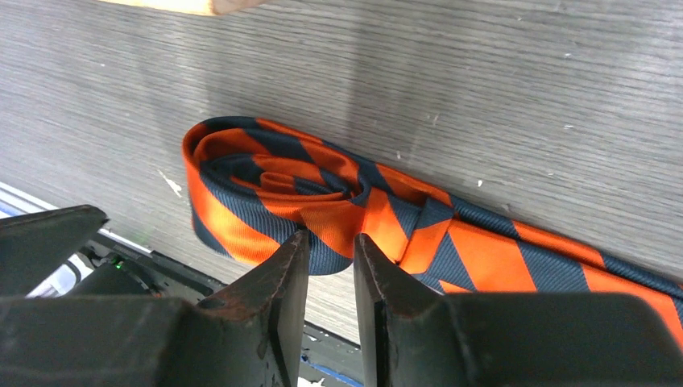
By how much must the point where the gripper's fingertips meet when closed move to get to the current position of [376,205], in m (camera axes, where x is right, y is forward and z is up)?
(0.020, 0.005, 0.015)

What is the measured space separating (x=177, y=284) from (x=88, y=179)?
118 millimetres

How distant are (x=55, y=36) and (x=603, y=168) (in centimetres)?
27.7

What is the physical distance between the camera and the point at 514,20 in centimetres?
10.3

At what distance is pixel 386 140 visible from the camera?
14.7cm

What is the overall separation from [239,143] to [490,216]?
0.367 feet

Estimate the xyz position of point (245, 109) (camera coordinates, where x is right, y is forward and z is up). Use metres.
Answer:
(-0.045, 0.169, 0.043)

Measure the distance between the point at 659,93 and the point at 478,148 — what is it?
5.2cm

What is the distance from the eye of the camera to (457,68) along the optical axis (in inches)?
4.65

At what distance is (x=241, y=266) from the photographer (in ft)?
0.888

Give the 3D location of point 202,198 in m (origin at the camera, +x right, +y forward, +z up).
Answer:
(-0.055, 0.141, 0.000)

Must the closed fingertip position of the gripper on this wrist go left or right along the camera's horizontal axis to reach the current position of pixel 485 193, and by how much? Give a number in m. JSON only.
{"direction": "right", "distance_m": 0.063}

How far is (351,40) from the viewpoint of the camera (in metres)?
0.128

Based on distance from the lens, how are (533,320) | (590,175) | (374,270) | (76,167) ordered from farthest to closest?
(76,167) > (590,175) > (374,270) > (533,320)

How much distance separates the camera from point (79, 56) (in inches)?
7.80

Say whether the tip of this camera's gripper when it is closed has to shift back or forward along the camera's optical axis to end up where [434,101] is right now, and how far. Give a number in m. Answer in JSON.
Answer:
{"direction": "back", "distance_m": 0.021}

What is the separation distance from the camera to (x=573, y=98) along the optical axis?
109 mm

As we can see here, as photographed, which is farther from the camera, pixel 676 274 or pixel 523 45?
pixel 676 274

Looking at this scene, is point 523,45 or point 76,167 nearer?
point 523,45

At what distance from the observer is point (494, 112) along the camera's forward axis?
0.121 m

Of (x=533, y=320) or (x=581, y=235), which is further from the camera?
(x=581, y=235)

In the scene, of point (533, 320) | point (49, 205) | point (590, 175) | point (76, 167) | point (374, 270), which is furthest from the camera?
point (49, 205)

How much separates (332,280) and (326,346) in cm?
9.2

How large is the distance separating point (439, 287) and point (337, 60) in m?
0.111

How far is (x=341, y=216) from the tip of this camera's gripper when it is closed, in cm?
1.7

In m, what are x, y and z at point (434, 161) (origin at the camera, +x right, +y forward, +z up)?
(0.040, 0.143, 0.015)

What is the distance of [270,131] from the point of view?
157mm
